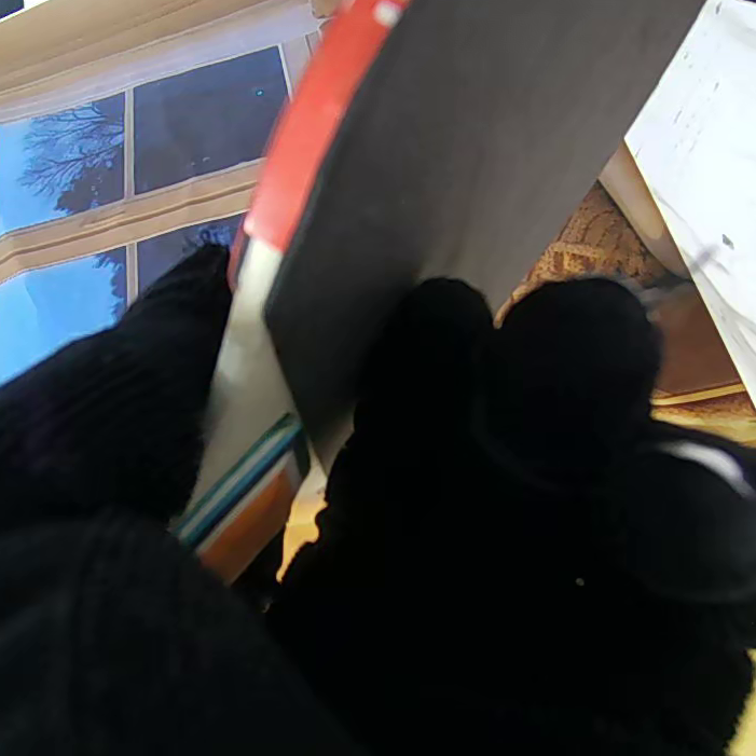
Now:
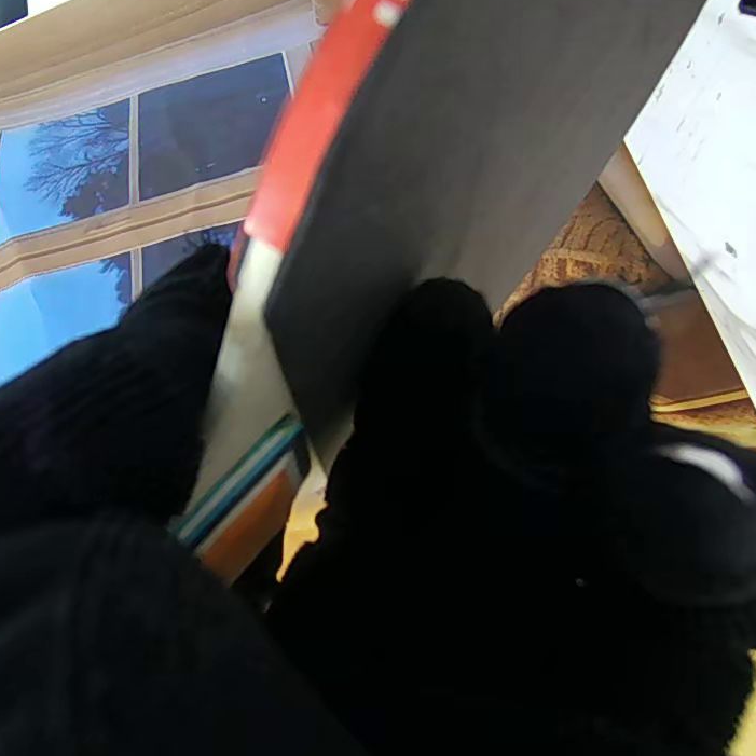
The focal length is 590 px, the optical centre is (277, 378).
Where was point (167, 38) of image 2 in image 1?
[163, 31]
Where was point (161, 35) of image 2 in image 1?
[157, 28]
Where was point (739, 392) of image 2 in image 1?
[736, 385]
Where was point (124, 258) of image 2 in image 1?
[119, 252]
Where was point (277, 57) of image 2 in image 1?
[273, 50]
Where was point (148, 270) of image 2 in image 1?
[145, 267]
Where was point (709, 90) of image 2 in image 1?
[706, 80]
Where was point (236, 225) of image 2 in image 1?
[233, 221]
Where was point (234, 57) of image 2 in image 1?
[230, 51]
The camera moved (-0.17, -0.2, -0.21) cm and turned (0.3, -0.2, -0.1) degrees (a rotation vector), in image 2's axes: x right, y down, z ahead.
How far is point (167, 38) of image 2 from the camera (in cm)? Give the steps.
Same point in image 1: (163, 31)
Lens distortion: small
With the camera's turn undone = (163, 31) rotated by (-0.3, 0.2, 0.1) degrees = (166, 35)
Shift in y = 35 − 38 = -3 px, too small to triangulate
Depth by eye ≈ 88.5 cm
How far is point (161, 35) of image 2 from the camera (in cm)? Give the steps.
Same point in image 1: (157, 28)
Lens distortion: small
With the camera's turn undone = (157, 28) rotated by (-0.3, 0.2, 0.1) degrees = (160, 32)
Shift in y = 32 − 35 = -3 px, too small to triangulate
Depth by eye ≈ 89.1 cm
